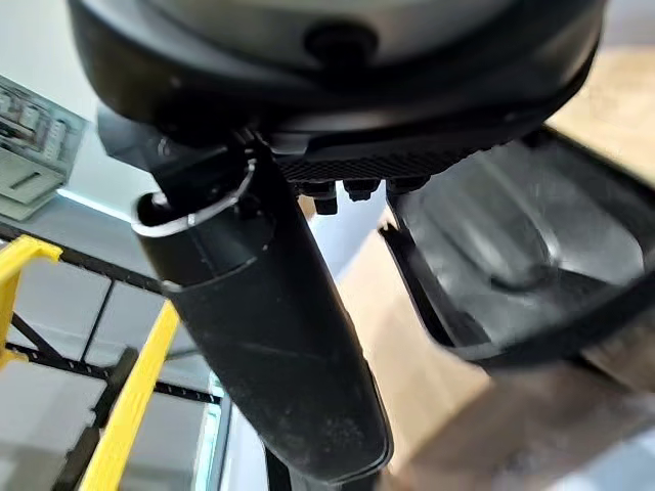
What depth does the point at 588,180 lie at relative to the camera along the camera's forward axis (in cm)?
16.8

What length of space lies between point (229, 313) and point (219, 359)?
0.042 ft

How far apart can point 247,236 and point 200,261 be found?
0.01m

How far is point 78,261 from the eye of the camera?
32.44 inches

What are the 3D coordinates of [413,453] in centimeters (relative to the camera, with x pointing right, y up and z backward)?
(6.3, -14.5, -22.4)

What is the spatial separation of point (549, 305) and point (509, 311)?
0.069 feet

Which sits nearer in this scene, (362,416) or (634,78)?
(362,416)

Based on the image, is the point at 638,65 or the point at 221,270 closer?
the point at 221,270

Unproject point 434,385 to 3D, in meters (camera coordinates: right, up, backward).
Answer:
(0.080, -0.098, -0.232)

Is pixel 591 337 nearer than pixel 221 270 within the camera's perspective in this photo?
No

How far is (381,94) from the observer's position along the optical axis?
48 millimetres

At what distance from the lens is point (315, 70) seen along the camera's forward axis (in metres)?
0.04

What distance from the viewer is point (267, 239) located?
6.3 centimetres

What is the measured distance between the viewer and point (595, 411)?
20.5 cm

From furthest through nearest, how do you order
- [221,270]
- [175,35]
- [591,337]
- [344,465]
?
[591,337] > [344,465] > [221,270] > [175,35]

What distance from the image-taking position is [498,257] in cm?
19.2

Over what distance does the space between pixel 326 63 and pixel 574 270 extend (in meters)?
0.17

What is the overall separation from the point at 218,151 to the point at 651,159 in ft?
0.70

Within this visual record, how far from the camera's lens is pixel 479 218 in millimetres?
217

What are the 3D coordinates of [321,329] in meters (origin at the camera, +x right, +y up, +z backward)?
(-0.001, -0.018, -0.073)

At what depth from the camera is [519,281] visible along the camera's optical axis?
17.8 cm

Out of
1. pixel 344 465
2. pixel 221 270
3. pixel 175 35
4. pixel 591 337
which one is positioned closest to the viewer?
pixel 175 35

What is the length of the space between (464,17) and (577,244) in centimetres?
16.6
